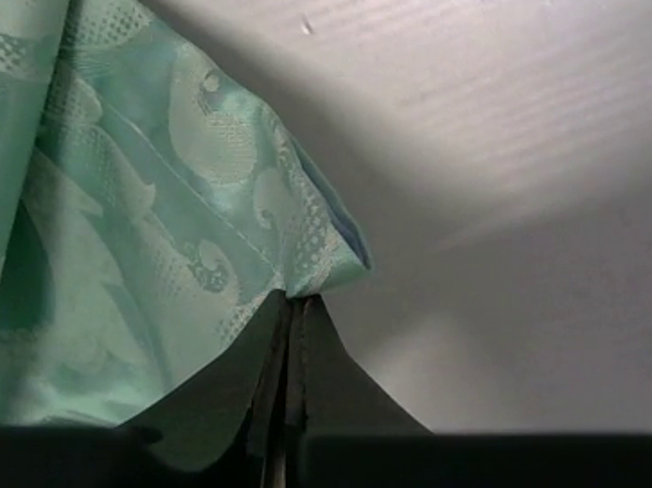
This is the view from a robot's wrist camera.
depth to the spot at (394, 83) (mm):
163
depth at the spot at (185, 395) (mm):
90
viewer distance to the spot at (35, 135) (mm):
197
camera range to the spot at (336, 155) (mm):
175
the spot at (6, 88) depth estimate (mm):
181
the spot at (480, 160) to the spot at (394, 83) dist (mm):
27
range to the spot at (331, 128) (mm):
173
